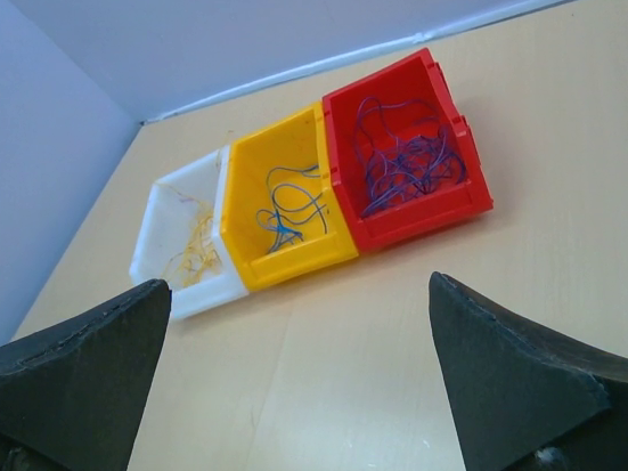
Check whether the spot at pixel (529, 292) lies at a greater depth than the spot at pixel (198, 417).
No

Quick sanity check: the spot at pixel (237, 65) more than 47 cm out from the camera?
Yes

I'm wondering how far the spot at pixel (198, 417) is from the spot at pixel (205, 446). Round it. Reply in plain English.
As the crow flies, the spot at pixel (205, 446) to the spot at pixel (198, 417) is 3 cm.

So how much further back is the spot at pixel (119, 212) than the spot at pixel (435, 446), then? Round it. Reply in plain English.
In this image, the spot at pixel (119, 212) is behind the spot at pixel (435, 446) by roughly 43 cm.

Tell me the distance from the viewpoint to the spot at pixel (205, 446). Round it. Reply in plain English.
The range from the camera to the spot at pixel (205, 446) is 40 cm.

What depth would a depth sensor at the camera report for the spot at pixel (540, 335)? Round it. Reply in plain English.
The spot at pixel (540, 335) lies at roughly 9 cm from the camera.

